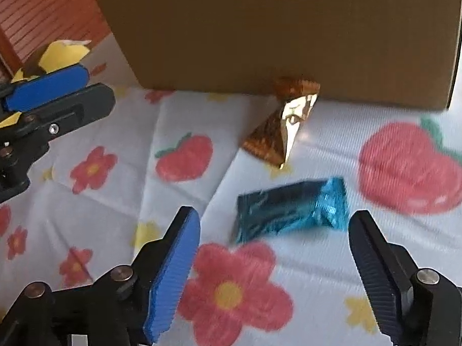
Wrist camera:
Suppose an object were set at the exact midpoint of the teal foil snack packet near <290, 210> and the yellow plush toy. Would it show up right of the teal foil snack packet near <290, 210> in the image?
no
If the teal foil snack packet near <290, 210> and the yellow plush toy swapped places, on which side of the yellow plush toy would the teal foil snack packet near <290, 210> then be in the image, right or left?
left
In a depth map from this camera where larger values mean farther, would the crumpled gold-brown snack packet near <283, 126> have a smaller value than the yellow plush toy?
yes
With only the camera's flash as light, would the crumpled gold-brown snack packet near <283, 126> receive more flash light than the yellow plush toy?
yes
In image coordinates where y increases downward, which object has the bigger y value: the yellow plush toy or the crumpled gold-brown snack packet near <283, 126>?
the crumpled gold-brown snack packet
